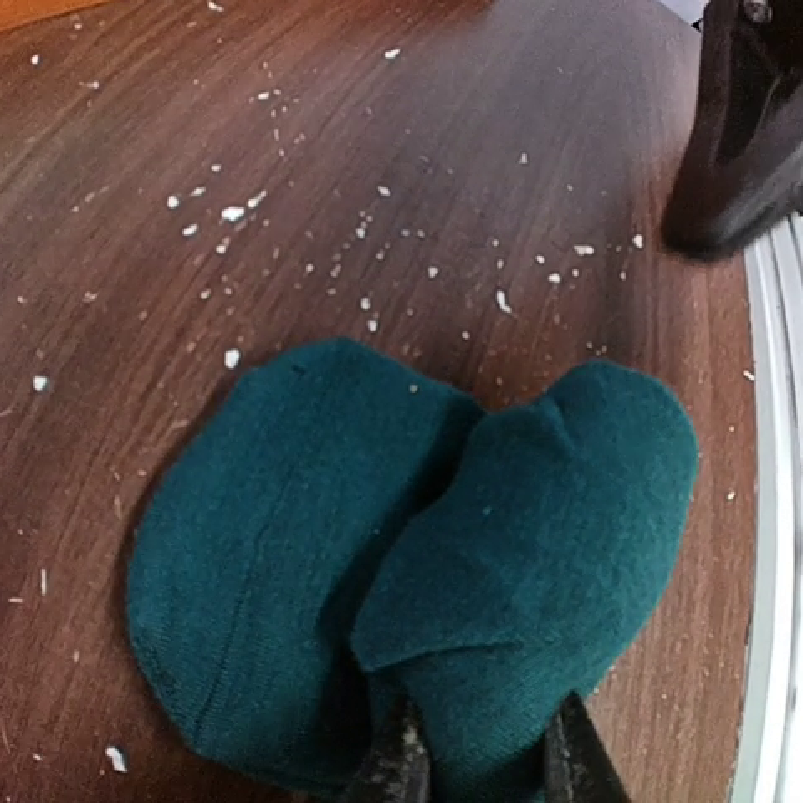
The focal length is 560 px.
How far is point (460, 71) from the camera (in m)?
0.190
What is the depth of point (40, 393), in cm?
8.8
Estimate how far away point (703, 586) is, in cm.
15.2
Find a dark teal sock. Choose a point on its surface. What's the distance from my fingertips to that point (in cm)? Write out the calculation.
Where the fingertips would meet: pixel (485, 704), depth ≈ 9.3 cm
Dark teal sock: pixel (516, 589), depth ≈ 7.7 cm
Ahead = object depth − fingertip depth = 7.7 − 9.3 = -1.6 cm
Right of the fingertips ≈ 0.4 cm
Down from the fingertips ≈ -2.8 cm
Total distance = √(ahead² + right² + down²) = √((-1.6)² + 0.4² + (-2.8)²) = 3.2 cm
